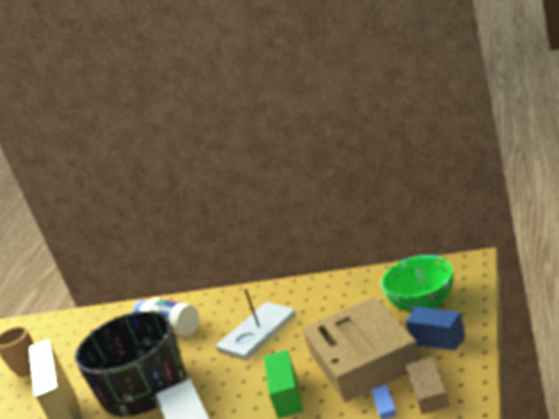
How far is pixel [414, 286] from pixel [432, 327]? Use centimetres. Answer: 13 centimeters
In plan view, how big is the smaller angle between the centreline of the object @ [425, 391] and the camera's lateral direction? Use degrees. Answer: 86 degrees
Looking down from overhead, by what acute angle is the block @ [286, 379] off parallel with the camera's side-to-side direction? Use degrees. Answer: 85 degrees
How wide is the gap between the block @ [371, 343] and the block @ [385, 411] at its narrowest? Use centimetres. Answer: 1 centimeter
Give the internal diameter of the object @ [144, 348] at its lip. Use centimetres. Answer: 12 centimeters
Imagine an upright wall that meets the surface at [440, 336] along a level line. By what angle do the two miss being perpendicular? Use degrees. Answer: 89 degrees
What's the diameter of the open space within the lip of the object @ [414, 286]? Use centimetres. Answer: 9 centimeters
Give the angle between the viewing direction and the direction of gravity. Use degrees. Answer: 64 degrees
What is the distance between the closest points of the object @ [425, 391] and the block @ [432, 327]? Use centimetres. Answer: 4 centimeters
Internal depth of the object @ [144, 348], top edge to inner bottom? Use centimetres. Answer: 7 centimeters
